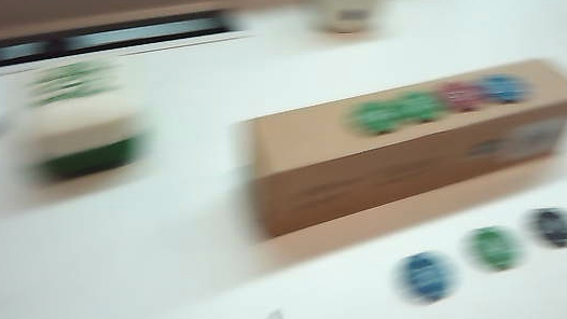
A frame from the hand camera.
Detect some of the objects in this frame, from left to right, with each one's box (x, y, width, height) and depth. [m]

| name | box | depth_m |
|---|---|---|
| green and white block | [28, 61, 115, 116] | 0.386 |
| green poker chip | [355, 102, 44, 32] | 0.378 |
| green poker chip | [395, 92, 49, 30] | 0.390 |
| blue poker chip | [401, 252, 52, 50] | 0.356 |
| green poker chip | [471, 227, 47, 44] | 0.377 |
| blue poker chip | [480, 74, 48, 28] | 0.412 |

